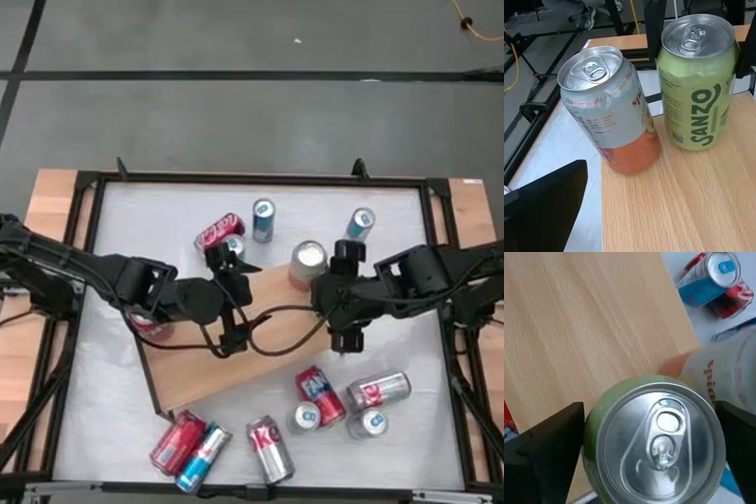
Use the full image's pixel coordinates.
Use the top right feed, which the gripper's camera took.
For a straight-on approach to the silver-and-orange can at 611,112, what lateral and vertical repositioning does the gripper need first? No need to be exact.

4 centimetres to the left, then 0 centimetres up

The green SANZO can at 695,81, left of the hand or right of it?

right

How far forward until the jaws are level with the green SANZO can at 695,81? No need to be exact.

8 centimetres

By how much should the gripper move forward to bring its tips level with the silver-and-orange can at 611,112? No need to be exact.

8 centimetres

